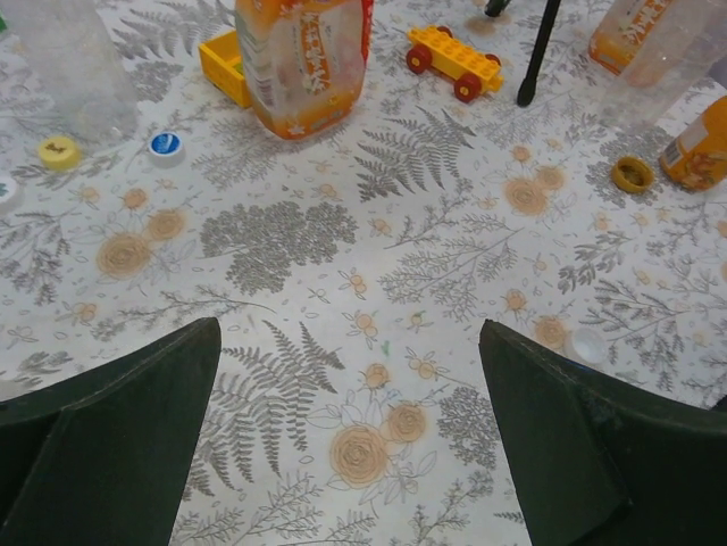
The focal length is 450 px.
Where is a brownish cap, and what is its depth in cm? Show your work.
Position in the image: (634, 175)
Endpoints: (617, 163), (648, 189)
Apparent size = √((648 - 617)² + (189 - 163)²) = 40 px
Real size ≈ 4.2 cm
Distance = focal length × real size / apparent size = 450 × 4.2 / 40 = 47.2 cm
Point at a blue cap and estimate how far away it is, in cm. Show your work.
Position in the image: (166, 145)
Endpoints: (164, 133), (169, 167)
Apparent size = √((169 - 164)² + (167 - 133)²) = 34 px
Real size ≈ 3.0 cm
Distance = focal length × real size / apparent size = 450 × 3.0 / 34 = 39.7 cm
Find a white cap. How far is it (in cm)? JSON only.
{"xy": [587, 344], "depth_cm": 36.8}
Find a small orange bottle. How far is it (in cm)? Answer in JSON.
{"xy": [699, 148], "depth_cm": 43.5}
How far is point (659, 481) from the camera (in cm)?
6.3
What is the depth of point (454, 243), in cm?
39.9
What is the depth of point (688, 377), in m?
0.367
